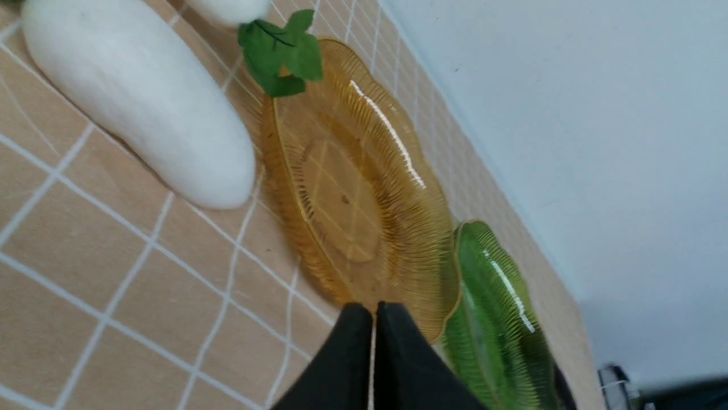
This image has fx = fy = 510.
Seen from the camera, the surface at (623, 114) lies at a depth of 30.1 inches.
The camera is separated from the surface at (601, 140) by 31.7 inches.
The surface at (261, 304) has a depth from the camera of 11.2 inches.
